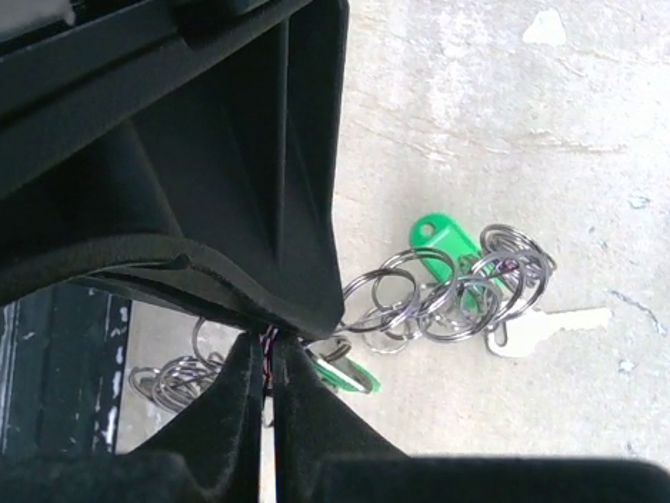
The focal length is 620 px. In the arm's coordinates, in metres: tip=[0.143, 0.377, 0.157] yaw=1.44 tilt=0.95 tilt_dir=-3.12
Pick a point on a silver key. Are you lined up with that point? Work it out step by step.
Silver key: at (523, 332)
Going straight down, the gripper lands at: (337, 324)
Error right in the picture ~ 0.083 m
Error up in the picture ~ -0.003 m
Picture right, in the arm's axes = (cos(yaw), sin(yaw)) = (cos(1.44), sin(1.44)) = (0.130, 0.991)
Picture up, in the arm's axes = (-sin(yaw), cos(yaw)) = (-0.991, 0.130)
Move = error right * picture right + error up * picture up = 0.083 * (0.130, 0.991) + (-0.003) * (-0.991, 0.130) = (0.014, 0.082) m
New position = tip + move = (0.143, 0.377) + (0.014, 0.082) = (0.157, 0.459) m
Length of the move = sqrt(0.014**2 + 0.082**2) = 0.083 m
Lined up (within 0.02 m)? 0.083 >= 0.02, so no
